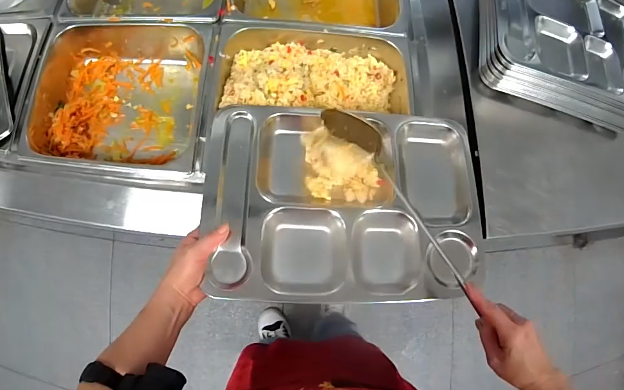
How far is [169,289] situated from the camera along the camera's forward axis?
446 millimetres

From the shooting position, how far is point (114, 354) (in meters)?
0.361

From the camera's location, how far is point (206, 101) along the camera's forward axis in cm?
58.3

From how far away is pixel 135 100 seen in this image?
0.667 meters

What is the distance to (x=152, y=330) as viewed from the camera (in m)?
0.397

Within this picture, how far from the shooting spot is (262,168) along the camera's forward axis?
52.9cm

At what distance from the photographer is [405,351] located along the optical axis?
1.400 meters

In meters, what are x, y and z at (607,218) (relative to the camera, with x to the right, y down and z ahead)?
(0.562, 0.071, 0.606)

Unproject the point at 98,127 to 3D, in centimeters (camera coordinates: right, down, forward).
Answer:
(-39.6, -11.0, 64.7)

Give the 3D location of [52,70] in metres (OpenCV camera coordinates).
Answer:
(-0.496, -0.210, 0.602)

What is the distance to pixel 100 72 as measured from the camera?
665 millimetres

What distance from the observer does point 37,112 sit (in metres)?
0.563
